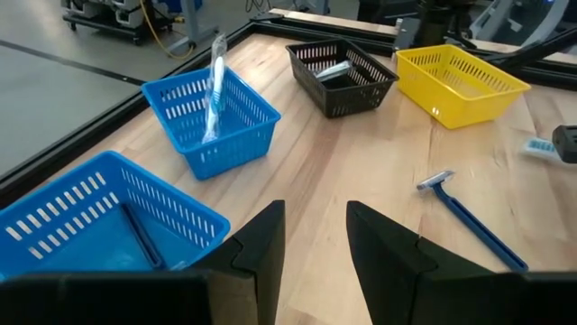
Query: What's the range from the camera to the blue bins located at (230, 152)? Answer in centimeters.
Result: Roughly 31 cm.
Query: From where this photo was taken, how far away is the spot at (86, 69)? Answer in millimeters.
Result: Close to 2388 mm.
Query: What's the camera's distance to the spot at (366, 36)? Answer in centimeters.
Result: Approximately 62 cm.
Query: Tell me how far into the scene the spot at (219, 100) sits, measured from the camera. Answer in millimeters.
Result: That's 363 mm.
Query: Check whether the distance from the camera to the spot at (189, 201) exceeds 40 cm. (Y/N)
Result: N
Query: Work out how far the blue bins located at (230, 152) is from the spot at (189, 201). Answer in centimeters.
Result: About 9 cm apart.
